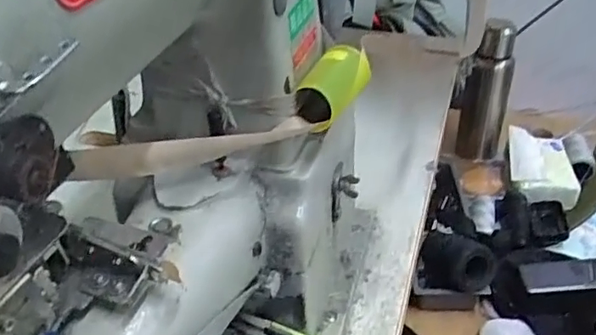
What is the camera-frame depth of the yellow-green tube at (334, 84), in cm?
43.8
